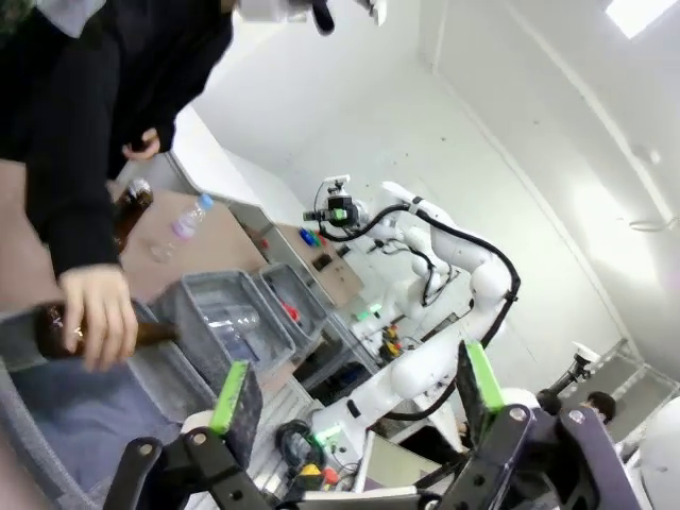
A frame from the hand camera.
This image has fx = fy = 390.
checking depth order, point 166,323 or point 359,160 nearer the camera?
Point 166,323 is closer to the camera.

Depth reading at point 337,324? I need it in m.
2.10 m, roughly.

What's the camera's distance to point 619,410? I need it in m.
It's about 2.38 m away.

